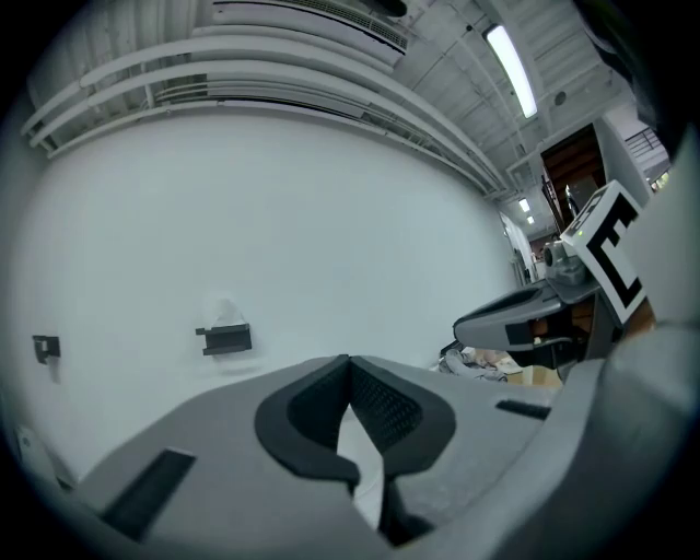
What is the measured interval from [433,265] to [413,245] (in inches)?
8.18

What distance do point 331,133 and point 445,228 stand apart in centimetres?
122.5

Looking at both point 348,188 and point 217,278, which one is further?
point 348,188

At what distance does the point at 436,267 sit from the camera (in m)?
1.084

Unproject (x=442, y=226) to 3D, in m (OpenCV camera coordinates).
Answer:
(0.816, -0.429, 1.278)

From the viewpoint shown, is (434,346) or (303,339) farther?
(434,346)

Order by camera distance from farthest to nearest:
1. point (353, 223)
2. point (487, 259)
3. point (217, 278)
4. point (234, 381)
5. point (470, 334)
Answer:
point (487, 259), point (353, 223), point (217, 278), point (234, 381), point (470, 334)

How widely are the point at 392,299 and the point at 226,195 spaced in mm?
971

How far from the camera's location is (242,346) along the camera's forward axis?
467mm

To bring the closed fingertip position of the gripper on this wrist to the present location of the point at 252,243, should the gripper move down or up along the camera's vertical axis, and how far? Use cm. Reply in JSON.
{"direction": "up", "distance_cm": 19.4}

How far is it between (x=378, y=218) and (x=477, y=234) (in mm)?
1474

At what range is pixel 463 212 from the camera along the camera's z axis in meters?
1.591

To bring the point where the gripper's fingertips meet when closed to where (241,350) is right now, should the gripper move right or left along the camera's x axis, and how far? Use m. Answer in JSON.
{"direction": "left", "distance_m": 0.387}

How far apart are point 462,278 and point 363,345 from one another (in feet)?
3.406

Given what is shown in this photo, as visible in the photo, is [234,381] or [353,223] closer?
[234,381]

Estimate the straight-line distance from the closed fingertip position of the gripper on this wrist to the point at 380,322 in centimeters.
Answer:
70.9

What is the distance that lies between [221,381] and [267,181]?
921 mm

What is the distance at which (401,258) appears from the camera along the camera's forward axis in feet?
3.140

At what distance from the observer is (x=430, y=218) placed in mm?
1230

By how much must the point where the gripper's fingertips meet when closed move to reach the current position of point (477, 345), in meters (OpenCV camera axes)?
(0.108, 0.008, 0.009)

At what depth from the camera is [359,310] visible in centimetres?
75.4

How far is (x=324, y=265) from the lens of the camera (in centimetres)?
74.4

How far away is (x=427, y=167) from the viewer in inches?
60.57

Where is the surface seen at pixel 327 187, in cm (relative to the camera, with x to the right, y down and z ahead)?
(-11.4, -51.1, 87.7)

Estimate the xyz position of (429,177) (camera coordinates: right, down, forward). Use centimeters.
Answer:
(85.7, -103.9, 148.0)

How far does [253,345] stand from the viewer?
21.32 inches

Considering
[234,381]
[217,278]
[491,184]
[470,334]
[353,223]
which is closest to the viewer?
[470,334]
